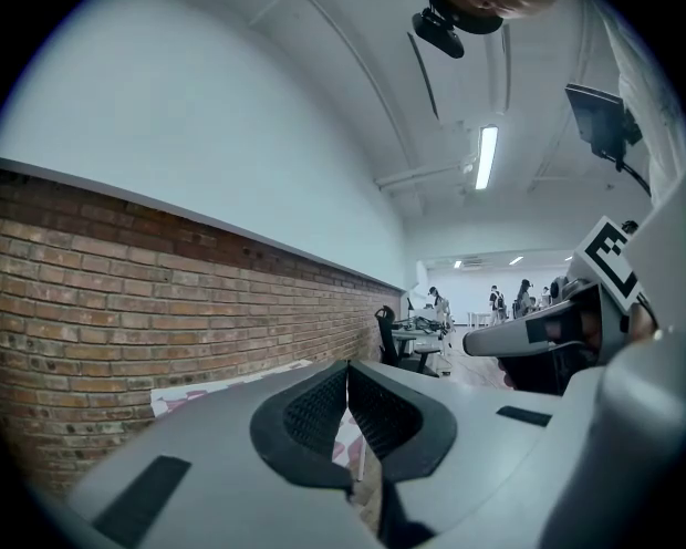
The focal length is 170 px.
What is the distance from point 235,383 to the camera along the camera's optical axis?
0.583 meters

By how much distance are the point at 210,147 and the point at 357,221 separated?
49.87 inches

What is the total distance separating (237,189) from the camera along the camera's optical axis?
59.5 centimetres

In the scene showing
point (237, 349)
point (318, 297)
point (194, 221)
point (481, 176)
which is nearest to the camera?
point (194, 221)

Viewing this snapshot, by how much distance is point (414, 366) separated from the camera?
4.976 ft

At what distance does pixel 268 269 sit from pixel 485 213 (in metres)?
3.923

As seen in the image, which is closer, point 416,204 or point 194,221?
point 194,221

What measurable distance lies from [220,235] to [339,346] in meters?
1.191

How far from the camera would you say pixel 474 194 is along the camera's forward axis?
9.177 feet

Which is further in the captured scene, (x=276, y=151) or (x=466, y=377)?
(x=466, y=377)

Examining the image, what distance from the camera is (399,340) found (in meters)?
1.872

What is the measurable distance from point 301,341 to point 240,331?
419 millimetres

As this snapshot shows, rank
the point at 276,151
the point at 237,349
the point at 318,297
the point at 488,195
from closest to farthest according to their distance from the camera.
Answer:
1. the point at 237,349
2. the point at 276,151
3. the point at 318,297
4. the point at 488,195

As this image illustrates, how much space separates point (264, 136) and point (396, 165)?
2104 millimetres

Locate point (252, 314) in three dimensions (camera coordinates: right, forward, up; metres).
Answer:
(-0.452, 0.768, -0.201)

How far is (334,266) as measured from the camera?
4.134 feet

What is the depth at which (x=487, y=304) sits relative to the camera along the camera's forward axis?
484.4 centimetres

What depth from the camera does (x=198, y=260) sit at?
0.572 m

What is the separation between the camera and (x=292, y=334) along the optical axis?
3.173ft

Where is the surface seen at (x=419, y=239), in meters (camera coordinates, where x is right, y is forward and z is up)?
(1.622, 3.307, 0.744)

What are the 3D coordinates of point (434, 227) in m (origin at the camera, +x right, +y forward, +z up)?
(1.911, 3.185, 0.998)

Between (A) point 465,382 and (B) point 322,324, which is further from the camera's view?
(A) point 465,382

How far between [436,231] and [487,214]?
44.90 inches
